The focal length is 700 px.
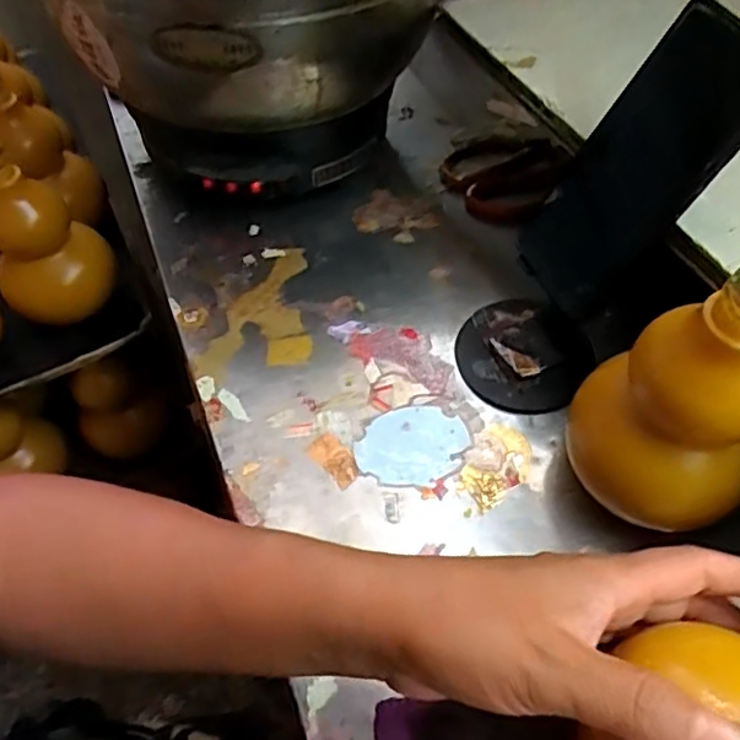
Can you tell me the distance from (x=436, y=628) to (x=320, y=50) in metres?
0.356

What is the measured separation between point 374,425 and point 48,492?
0.636ft

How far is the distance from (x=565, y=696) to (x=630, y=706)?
0.019 m

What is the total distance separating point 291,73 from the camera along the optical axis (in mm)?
449

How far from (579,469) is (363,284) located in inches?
8.23

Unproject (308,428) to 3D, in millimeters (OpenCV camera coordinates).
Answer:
(-38, 37, 444)

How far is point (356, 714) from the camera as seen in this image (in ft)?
1.133

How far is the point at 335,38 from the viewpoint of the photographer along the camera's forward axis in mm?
432

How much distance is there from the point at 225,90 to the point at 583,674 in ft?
1.340

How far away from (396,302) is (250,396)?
12.5 cm

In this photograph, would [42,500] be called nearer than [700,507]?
Yes

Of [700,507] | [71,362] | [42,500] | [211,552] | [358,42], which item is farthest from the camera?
[71,362]

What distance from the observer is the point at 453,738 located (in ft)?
0.979

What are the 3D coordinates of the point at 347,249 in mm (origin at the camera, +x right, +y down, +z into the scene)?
(-17, -94, 548)

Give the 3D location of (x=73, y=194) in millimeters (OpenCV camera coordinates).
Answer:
(-301, -179, 723)

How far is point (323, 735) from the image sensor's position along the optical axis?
339 mm

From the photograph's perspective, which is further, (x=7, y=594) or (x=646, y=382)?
(x=646, y=382)

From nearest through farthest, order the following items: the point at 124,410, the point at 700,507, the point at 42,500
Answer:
1. the point at 42,500
2. the point at 700,507
3. the point at 124,410

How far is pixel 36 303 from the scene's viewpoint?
639mm

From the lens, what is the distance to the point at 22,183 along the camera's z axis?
0.576 metres

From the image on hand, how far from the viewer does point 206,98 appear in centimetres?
47.8

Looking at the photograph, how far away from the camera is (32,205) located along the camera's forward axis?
581 mm

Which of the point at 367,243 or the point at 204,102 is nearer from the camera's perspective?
the point at 204,102
